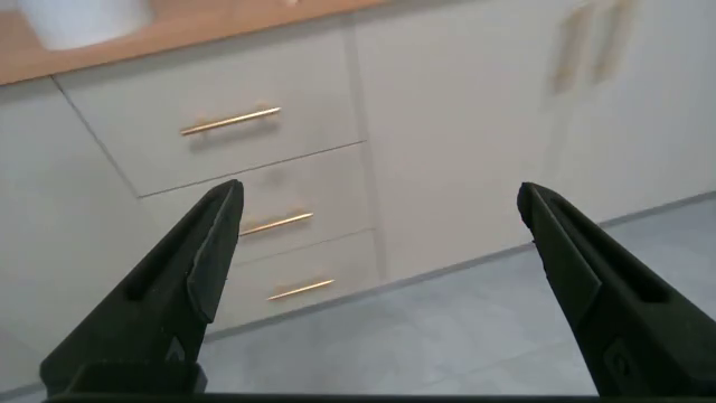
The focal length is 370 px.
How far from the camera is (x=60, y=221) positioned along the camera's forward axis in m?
0.622

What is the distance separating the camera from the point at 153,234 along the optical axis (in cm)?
68.7

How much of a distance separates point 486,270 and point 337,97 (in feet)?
2.336

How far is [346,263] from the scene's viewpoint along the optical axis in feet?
2.936

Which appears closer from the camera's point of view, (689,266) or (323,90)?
(323,90)

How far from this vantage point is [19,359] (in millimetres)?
837

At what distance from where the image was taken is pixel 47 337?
0.808m

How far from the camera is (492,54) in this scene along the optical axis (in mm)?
642

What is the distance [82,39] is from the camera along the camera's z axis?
475 mm

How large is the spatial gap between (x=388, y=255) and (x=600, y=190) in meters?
0.601

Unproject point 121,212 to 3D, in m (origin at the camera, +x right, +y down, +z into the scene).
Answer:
(-0.414, 0.019, 0.640)

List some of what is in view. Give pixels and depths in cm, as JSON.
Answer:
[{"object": "drawers", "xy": [228, 123], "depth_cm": 56.2}]

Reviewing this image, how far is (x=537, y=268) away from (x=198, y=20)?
1.024 meters

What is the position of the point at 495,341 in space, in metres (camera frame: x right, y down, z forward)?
(0.364, 0.368, 0.948)

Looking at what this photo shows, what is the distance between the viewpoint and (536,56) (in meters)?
0.668

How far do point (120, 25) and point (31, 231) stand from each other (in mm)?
398

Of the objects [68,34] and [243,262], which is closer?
[68,34]

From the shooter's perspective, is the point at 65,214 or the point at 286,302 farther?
the point at 286,302
